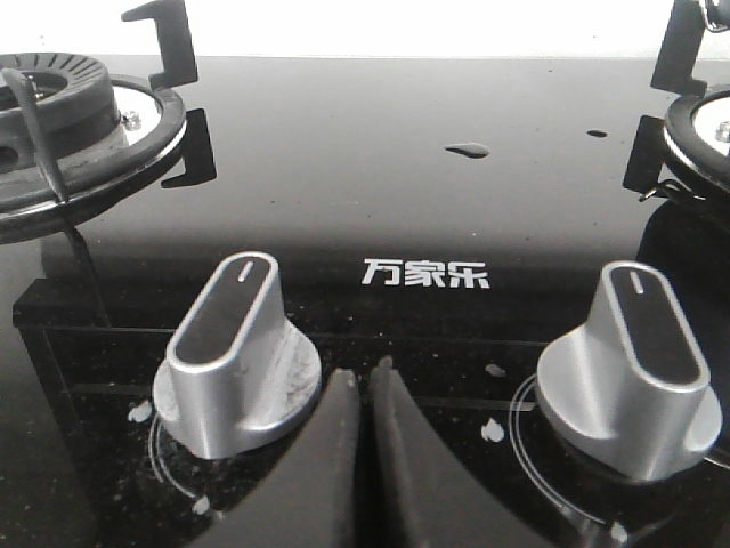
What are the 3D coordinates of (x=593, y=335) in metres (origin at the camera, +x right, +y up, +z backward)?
(0.058, -0.021, -0.145)

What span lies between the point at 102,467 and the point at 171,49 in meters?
0.266

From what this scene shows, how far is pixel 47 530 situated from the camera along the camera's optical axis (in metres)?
0.133

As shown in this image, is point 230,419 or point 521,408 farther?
point 521,408

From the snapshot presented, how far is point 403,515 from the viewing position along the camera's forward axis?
6.6 cm

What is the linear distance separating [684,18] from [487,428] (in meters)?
0.272

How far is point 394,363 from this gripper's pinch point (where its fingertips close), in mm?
61

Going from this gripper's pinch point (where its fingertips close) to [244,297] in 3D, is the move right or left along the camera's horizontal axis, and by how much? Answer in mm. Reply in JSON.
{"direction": "left", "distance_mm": 29}

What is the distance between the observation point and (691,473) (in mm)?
145

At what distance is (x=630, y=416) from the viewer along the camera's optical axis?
4.86 inches

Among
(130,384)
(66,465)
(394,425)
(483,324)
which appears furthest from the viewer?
(483,324)

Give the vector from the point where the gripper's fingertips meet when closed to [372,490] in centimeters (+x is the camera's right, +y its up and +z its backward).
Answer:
(0.2, -0.8, 1.9)

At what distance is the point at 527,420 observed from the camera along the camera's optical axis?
0.158 meters

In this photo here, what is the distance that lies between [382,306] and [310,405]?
0.064 m

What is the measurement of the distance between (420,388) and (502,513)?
3.94 inches

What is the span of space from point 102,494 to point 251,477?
3.7 centimetres

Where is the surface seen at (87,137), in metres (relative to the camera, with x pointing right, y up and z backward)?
(-0.141, 0.058, -0.288)

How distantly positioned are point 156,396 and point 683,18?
0.326 meters

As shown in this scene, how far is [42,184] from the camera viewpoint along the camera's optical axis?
255mm

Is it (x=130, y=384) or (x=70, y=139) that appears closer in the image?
(x=130, y=384)

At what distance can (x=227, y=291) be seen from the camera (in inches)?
5.45

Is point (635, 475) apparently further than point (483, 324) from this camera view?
No

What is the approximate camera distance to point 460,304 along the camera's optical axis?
20.0 cm

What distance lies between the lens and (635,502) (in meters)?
0.138

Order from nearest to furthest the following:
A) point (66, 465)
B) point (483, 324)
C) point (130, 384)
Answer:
point (66, 465) < point (130, 384) < point (483, 324)

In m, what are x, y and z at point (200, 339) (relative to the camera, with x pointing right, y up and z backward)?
(-0.037, -0.020, -0.125)

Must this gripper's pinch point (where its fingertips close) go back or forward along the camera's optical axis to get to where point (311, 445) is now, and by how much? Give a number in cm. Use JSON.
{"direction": "back", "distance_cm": 3.4}
